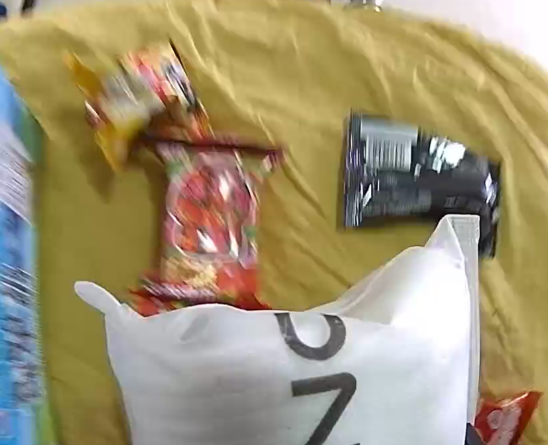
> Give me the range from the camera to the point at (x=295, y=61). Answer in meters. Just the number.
0.277
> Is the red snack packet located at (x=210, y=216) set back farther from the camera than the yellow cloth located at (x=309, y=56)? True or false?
false
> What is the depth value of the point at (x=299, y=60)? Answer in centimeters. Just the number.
27.8
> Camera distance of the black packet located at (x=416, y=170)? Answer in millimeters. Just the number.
265
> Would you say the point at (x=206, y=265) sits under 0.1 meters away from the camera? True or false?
false
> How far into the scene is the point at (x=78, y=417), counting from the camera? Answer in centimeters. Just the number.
19.9
